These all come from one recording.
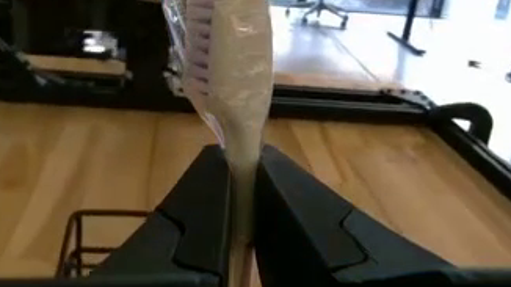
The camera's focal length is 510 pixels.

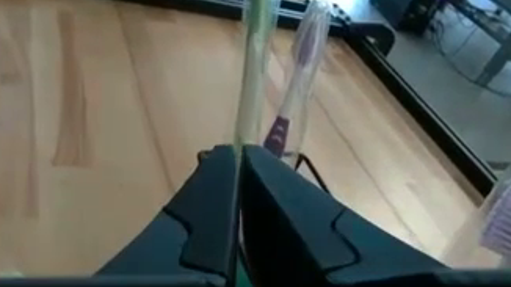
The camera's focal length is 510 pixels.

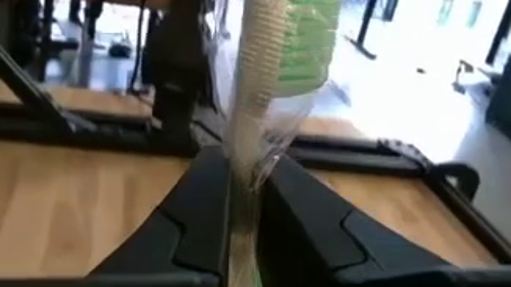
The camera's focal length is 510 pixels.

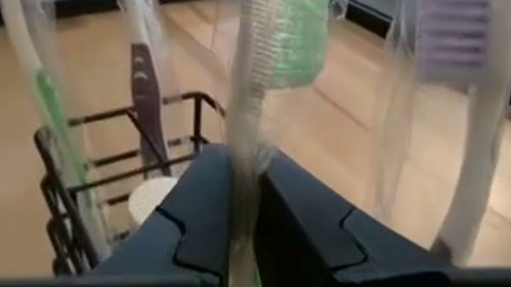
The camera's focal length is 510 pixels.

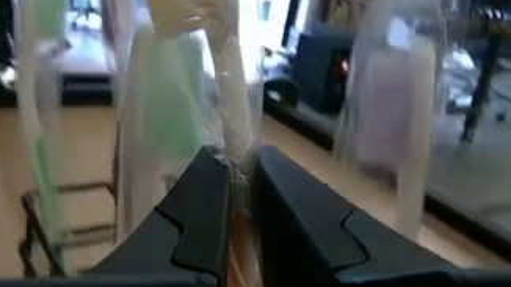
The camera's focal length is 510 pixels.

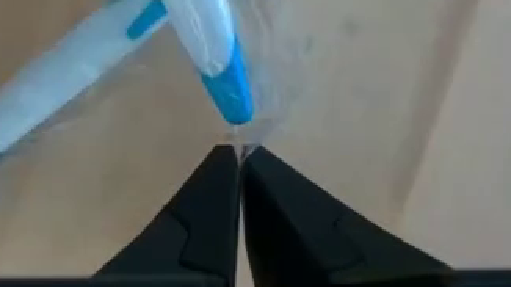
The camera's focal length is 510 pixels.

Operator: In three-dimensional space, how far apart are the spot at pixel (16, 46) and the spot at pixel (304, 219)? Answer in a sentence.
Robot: It's about 81 millimetres.
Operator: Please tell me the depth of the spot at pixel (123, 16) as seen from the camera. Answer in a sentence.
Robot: It's 111 millimetres away.
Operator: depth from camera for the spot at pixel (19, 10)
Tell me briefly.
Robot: About 112 millimetres from the camera.
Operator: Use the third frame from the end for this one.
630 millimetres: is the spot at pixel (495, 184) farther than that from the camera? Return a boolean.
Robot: false
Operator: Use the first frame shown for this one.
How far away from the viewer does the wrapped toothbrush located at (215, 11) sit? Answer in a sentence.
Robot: I'd estimate 96 millimetres.
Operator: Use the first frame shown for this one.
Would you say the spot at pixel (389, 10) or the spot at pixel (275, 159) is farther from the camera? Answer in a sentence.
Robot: The spot at pixel (389, 10) is farther.
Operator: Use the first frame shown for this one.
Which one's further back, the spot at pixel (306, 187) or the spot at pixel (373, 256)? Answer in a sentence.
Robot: That's the spot at pixel (306, 187).
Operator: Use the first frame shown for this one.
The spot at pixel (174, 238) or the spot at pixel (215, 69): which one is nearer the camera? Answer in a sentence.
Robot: That would be the spot at pixel (174, 238).
